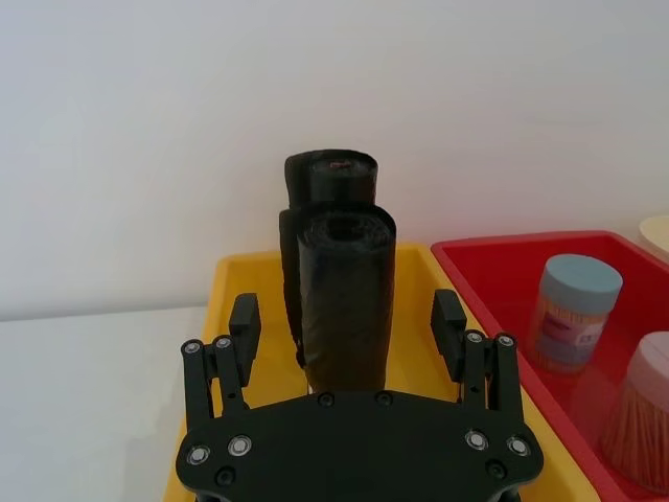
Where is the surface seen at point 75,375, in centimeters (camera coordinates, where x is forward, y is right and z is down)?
(31.7, -20.1, 9.6)

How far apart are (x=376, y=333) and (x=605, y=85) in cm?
34.1

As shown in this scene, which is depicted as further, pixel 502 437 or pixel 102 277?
pixel 102 277

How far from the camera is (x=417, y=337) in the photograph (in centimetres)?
36.1

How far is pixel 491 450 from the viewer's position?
0.104 meters

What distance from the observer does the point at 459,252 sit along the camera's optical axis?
38.1 cm

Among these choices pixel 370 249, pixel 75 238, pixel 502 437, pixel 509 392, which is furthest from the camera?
pixel 75 238

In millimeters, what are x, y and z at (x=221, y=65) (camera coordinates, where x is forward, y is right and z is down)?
(301, -83, -138)

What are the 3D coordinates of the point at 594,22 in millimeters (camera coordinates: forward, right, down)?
(334, 214, -189)

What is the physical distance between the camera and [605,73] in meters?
0.359

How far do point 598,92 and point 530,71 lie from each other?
0.242ft

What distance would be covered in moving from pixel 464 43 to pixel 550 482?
1.011ft

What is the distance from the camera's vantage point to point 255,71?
1.009 feet

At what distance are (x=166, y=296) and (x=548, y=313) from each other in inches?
13.11

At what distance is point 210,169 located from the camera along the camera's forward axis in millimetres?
334

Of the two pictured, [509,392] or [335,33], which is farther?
[335,33]

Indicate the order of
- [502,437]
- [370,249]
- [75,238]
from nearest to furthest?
[502,437] < [370,249] < [75,238]

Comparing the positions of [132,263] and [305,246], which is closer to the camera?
[305,246]

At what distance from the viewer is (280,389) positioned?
0.304 metres

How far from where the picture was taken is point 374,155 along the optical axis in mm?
358

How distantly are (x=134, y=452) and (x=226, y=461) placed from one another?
0.678ft

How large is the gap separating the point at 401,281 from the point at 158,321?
0.228 metres

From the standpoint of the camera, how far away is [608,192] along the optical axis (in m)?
0.426
